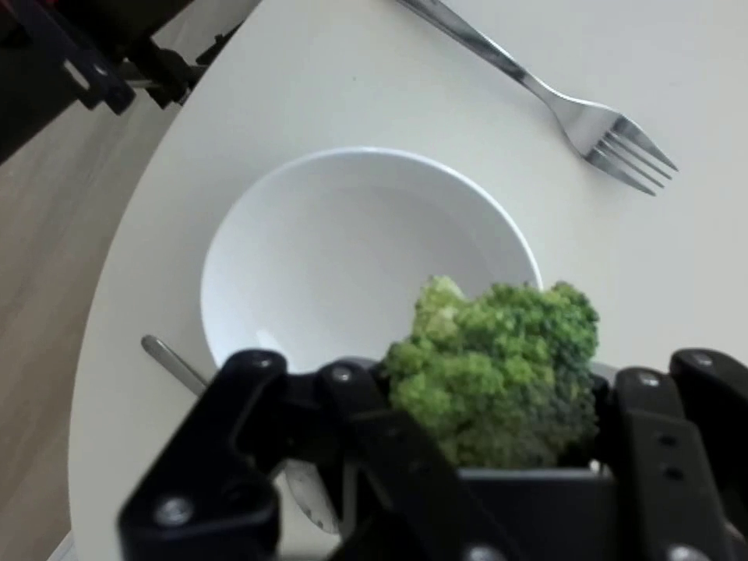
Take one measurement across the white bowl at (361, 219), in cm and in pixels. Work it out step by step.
Actual span ≈ 16.9 cm
Edge pixels: (202, 319), (486, 192)
Span in pixels = √((486 - 202)² + (319 - 192)²) = 311 px
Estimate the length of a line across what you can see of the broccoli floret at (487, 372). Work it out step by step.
Actual span ≈ 4.4 cm
Edge pixels: (383, 370), (588, 374)
Span in pixels = √((588 - 383)² + (374 - 370)²) = 205 px
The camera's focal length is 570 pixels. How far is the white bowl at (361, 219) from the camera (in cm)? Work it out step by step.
Depth = focal length · actual span / span in pixels = 570 · 16.9 / 311 = 31.0 cm
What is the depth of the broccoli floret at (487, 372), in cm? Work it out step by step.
Depth = focal length · actual span / span in pixels = 570 · 4.4 / 205 = 12.2 cm
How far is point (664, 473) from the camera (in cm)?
8.5
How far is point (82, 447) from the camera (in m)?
0.437
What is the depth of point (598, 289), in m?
0.332
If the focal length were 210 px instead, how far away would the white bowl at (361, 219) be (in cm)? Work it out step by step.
Depth = focal length · actual span / span in pixels = 210 · 16.9 / 311 = 11.4 cm
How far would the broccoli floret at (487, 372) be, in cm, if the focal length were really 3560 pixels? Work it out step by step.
Depth = focal length · actual span / span in pixels = 3560 · 4.4 / 205 = 76.4 cm
